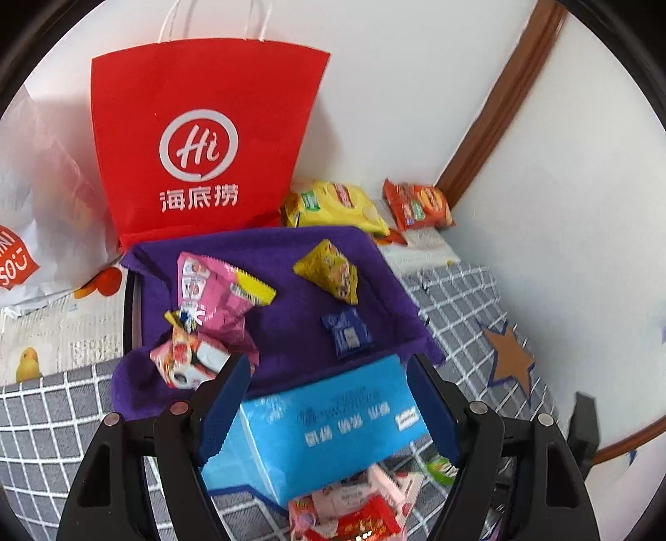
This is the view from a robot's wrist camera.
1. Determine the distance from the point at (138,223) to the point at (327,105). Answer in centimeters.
Around 31.7cm
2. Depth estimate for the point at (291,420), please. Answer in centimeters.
Around 17.5cm
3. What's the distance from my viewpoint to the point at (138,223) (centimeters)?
Around 23.8cm
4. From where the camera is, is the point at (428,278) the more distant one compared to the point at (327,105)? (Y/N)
Y
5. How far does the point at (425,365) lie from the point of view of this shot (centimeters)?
Around 9.7cm
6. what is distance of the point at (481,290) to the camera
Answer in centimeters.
Around 46.0cm
